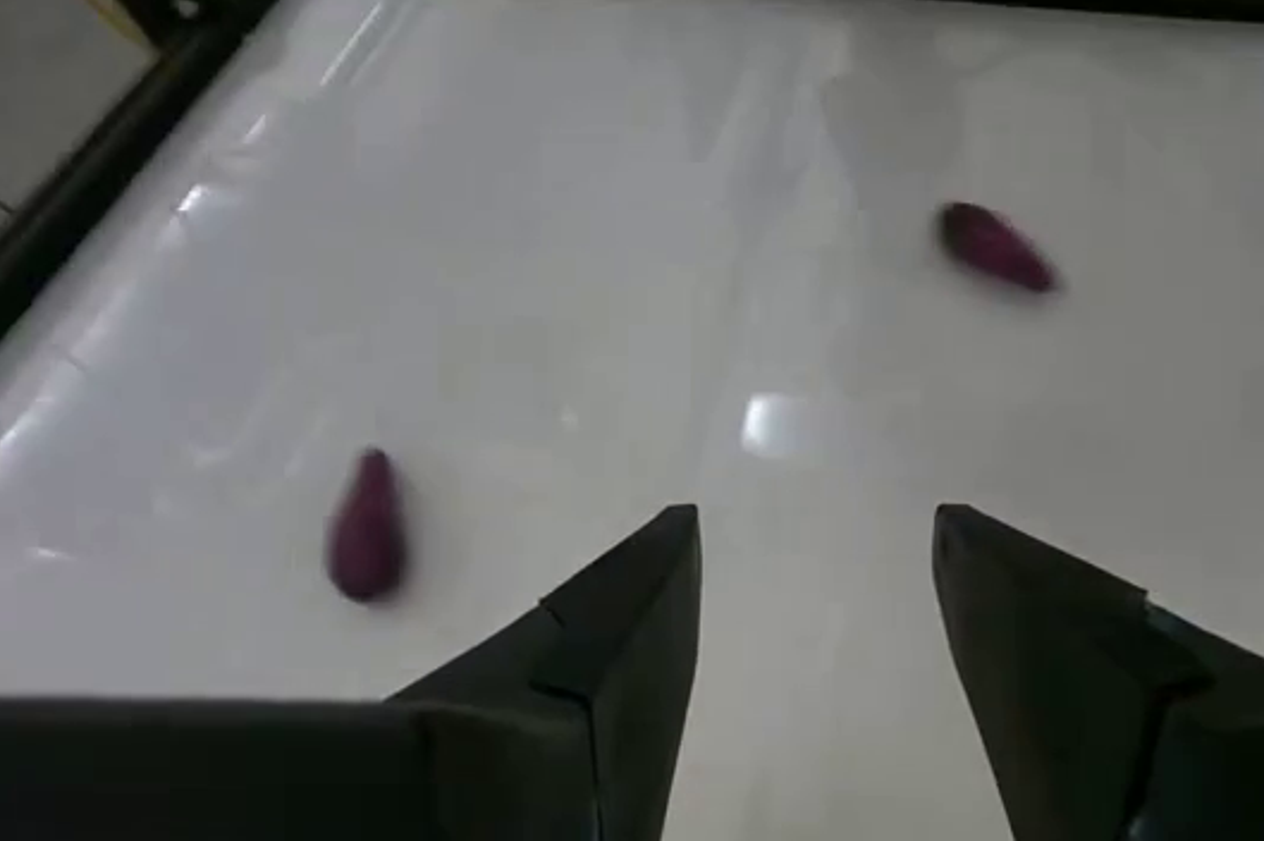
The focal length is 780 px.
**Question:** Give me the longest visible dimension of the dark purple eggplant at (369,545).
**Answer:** 5.5cm

